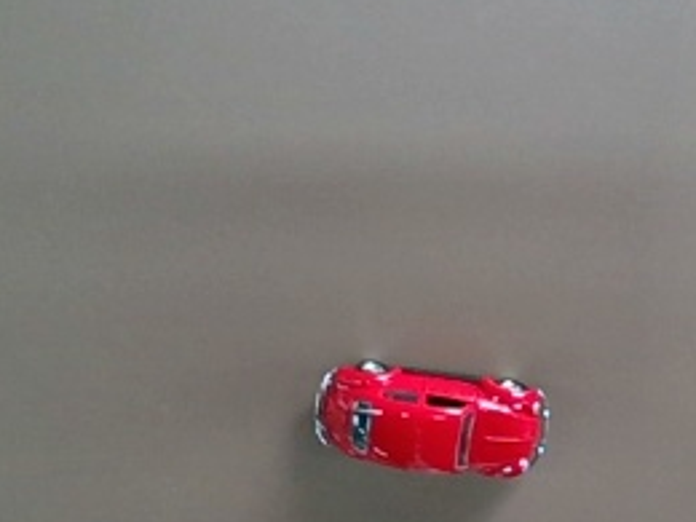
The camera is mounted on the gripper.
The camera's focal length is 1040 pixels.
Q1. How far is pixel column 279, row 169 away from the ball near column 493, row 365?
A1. not found

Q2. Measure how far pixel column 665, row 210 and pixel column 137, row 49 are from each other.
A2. 0.254 meters

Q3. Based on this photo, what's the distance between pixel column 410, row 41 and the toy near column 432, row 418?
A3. 0.170 meters

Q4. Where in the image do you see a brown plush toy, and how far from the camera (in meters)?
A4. not in the image

